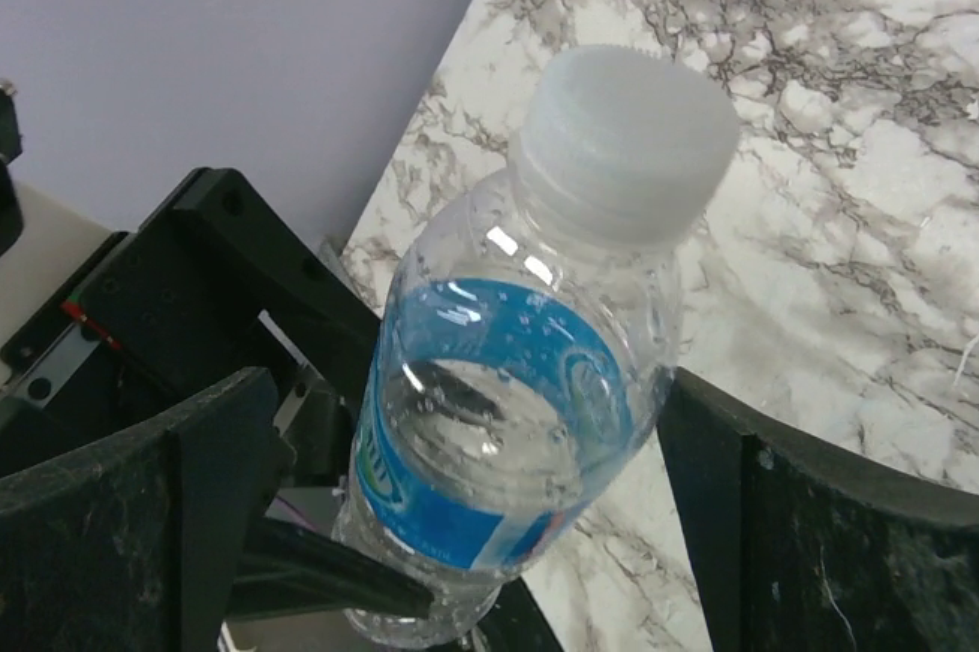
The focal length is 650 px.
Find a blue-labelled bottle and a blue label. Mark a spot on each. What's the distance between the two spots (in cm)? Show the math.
Blue-labelled bottle: at (523, 371), depth ≈ 12.3 cm
Blue label: at (491, 323), depth ≈ 12.4 cm
Gap in the image plane ≈ 1.1 cm
Depth gap = 12.4 - 12.3 = 0.1 cm
Total distance = sqrt(gap in the image plane^2 + depth gap^2) = sqrt(1.1^2 + 0.1^2) = 1.1 cm
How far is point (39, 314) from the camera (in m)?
0.173
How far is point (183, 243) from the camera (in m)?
0.200
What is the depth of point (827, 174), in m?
0.361
